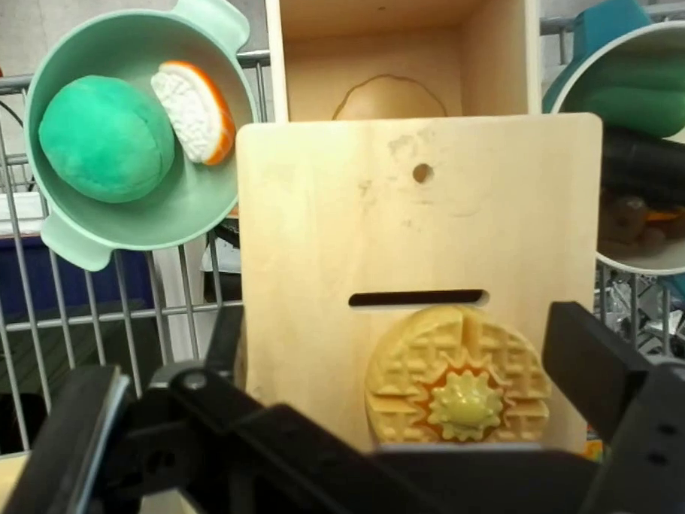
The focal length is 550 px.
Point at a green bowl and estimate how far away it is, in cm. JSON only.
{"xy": [187, 199], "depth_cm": 31.2}
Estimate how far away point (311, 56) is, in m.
0.302
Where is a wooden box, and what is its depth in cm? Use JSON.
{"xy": [315, 223], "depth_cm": 22.7}
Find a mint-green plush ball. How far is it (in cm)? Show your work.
Position in the image: (108, 139)
Edge pixels: (53, 99), (161, 180)
Apparent size = sqrt((161 - 53)^2 + (180 - 99)^2) = 135 px
Real size ≈ 6.4 cm
Depth = focal length * real size / apparent size = 550 * 6.4 / 135 = 26.1 cm
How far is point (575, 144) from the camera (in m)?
0.224
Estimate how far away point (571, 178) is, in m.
0.226
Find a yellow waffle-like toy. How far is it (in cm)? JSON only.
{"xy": [405, 372], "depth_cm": 21.7}
